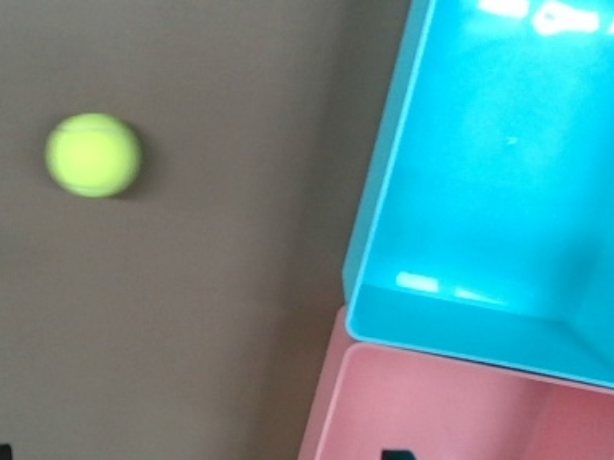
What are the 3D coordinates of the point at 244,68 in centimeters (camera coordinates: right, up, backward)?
(-5.2, 13.3, -51.4)

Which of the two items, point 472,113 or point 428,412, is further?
point 428,412

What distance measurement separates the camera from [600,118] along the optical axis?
55.2cm

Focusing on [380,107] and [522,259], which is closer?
[380,107]

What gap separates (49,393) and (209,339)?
0.547 feet

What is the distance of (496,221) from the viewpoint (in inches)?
22.50

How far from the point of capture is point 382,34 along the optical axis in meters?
0.516

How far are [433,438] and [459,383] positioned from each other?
0.063 m

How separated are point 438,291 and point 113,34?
0.362 metres

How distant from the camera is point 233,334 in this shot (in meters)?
0.579

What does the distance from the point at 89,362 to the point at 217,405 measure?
12.9 centimetres

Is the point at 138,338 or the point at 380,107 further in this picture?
the point at 138,338

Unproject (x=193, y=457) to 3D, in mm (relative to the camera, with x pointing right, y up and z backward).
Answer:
(-114, -228, -613)

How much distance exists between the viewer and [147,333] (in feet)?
1.876

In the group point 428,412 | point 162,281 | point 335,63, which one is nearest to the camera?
point 335,63

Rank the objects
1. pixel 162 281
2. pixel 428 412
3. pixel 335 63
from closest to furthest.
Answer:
1. pixel 335 63
2. pixel 162 281
3. pixel 428 412

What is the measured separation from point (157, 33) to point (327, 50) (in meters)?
0.139

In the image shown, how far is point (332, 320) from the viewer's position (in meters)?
0.583

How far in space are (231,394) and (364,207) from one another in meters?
0.226

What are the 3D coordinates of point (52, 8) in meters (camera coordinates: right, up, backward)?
(-0.206, 0.180, -0.488)

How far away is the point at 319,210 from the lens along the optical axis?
1.815 ft

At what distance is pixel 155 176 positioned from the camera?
0.533 metres

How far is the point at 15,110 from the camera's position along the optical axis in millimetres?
507
